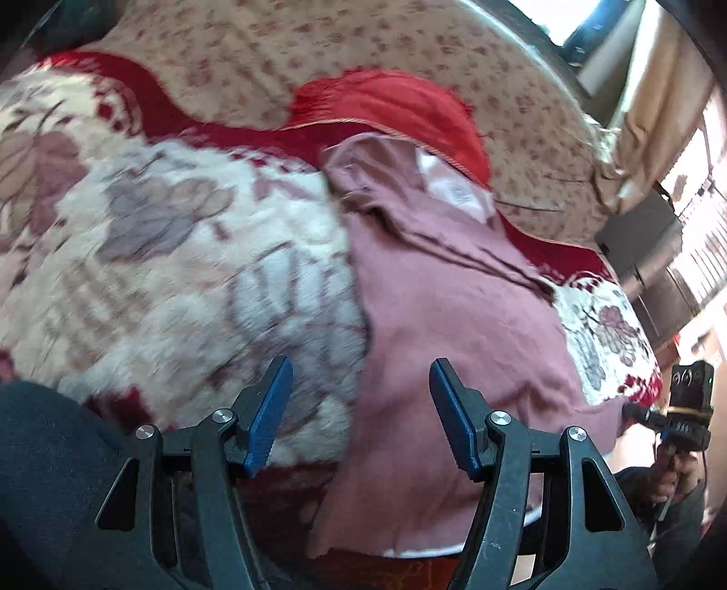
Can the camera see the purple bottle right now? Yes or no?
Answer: No.
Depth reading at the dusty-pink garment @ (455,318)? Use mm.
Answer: 251 mm.
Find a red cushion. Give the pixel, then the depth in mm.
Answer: (400,114), 382 mm
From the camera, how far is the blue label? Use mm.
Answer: I can't see the blue label here.
